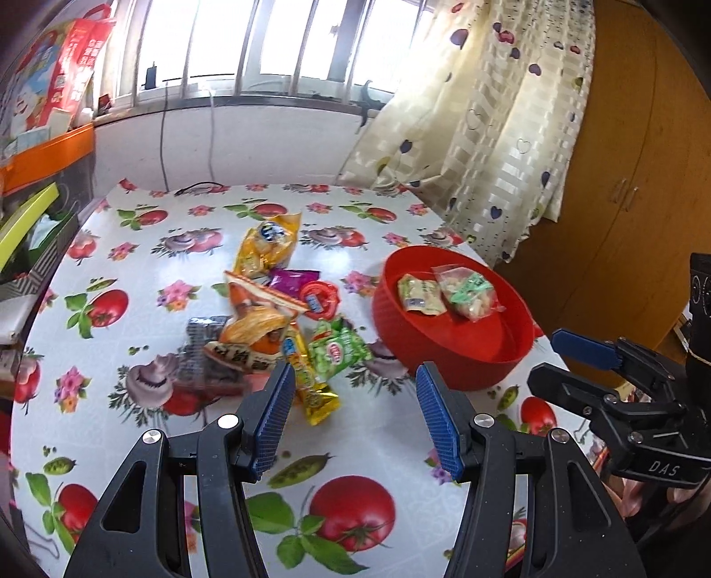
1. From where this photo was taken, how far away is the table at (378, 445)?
It's about 0.213 metres away.
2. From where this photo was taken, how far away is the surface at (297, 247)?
It's about 0.416 metres away.
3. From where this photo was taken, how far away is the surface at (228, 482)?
It's about 0.051 metres away.
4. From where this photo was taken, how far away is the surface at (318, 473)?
It's about 0.184 metres away.
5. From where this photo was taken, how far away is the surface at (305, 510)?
It's about 0.158 metres away.
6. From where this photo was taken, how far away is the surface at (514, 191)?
It's about 0.771 metres away.
